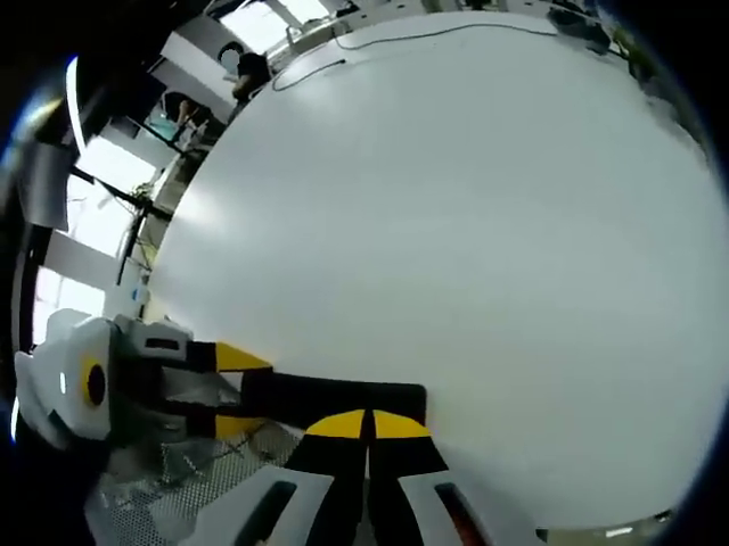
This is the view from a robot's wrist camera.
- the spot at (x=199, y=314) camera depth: 270 mm
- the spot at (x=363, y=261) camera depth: 173 mm
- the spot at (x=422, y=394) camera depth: 119 mm
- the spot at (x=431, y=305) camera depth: 143 mm
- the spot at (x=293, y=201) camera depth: 234 mm
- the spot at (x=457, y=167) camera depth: 159 mm
